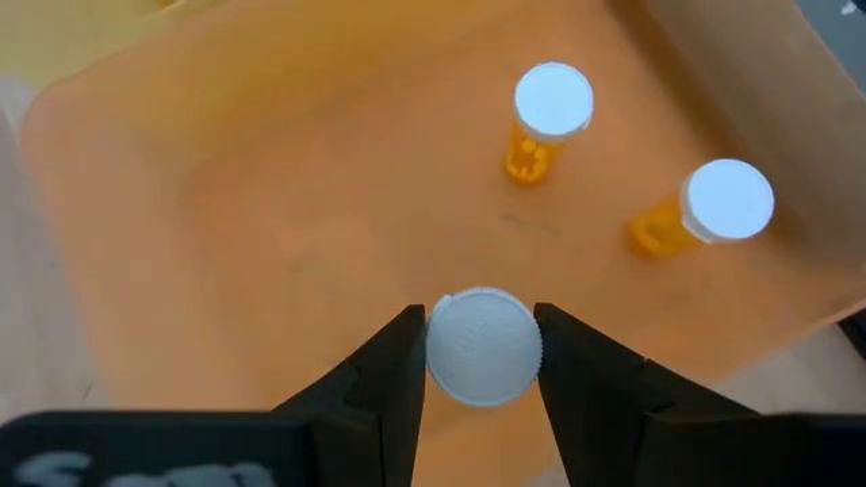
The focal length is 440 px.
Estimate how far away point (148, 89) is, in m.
0.171
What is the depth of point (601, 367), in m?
0.071
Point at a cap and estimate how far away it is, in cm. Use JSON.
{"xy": [482, 326], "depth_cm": 9.6}
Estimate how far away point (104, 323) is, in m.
0.203
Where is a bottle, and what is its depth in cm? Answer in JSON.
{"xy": [555, 89], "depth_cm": 14.4}
